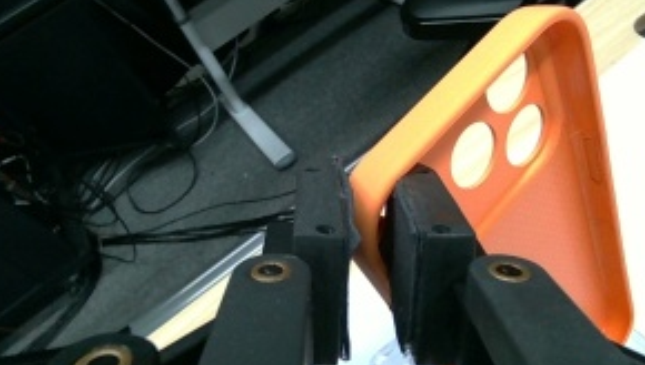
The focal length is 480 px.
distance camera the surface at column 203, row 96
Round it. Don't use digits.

one hundred eighty-four centimetres

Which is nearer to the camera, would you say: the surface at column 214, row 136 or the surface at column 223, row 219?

the surface at column 223, row 219

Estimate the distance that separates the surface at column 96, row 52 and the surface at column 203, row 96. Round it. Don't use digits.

forty-nine centimetres

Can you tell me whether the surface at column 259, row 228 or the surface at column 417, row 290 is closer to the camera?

the surface at column 417, row 290

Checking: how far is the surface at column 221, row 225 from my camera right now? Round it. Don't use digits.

one hundred thirty-six centimetres

